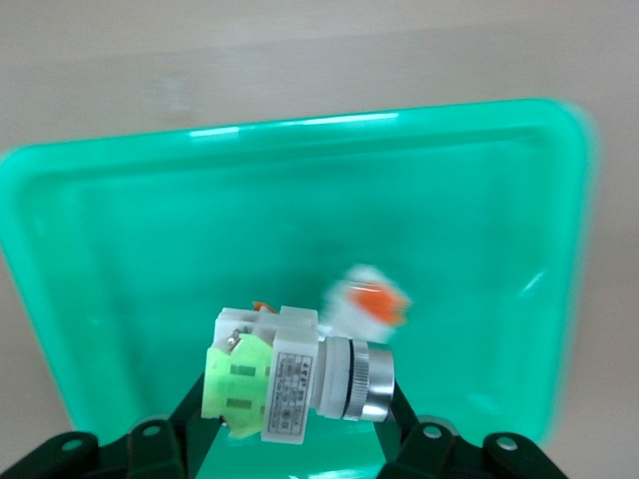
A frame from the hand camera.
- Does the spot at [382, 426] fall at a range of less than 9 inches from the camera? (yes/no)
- Yes.
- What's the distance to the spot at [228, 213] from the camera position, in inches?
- 9.7 inches.
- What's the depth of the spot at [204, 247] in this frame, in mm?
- 253 millimeters.
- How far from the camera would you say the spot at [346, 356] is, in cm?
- 13.0 centimeters.
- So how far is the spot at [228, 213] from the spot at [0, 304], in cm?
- 17.0 centimeters.
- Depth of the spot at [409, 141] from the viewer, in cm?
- 23.2 centimeters.
